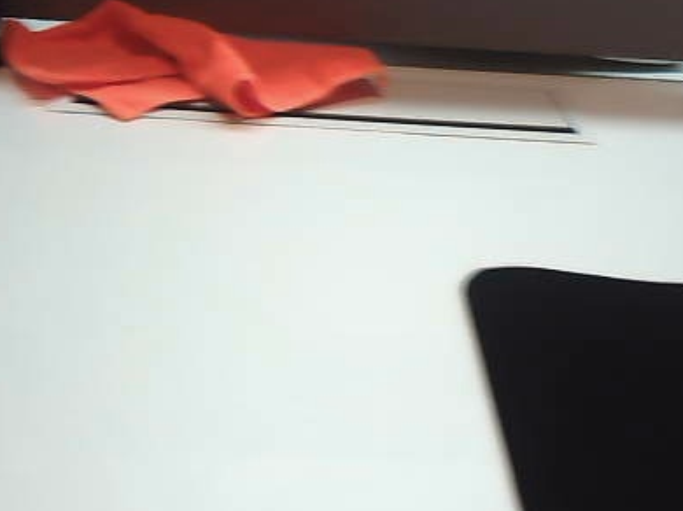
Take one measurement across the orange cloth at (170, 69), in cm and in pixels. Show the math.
True size ≈ 25.5 cm
Edges: (1, 36), (323, 99)
Size in the image = √((323 - 1)² + (99 - 36)²) = 328 px
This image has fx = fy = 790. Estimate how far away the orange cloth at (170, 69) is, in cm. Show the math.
Depth = focal length × true size / size in the image = 790 × 25.5 / 328 = 61.4 cm
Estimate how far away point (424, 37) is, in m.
0.683
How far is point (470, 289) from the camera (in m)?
0.403
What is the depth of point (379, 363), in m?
0.351
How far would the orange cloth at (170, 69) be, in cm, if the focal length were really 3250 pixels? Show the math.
Depth = focal length × true size / size in the image = 3250 × 25.5 / 328 = 252.7 cm
